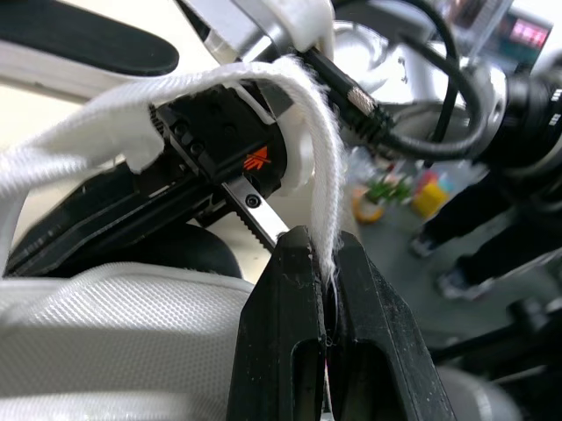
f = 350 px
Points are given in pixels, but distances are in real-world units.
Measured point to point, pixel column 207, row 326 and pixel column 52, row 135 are 5.9 cm apart.
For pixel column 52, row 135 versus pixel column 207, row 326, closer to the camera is pixel column 52, row 135.
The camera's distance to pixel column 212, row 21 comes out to 8.8 cm.
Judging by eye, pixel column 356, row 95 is 8.8 cm from the camera.
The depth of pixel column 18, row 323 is 8.1 cm.
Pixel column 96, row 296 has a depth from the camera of 9.0 cm.
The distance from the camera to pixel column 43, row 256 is 10.9 cm.
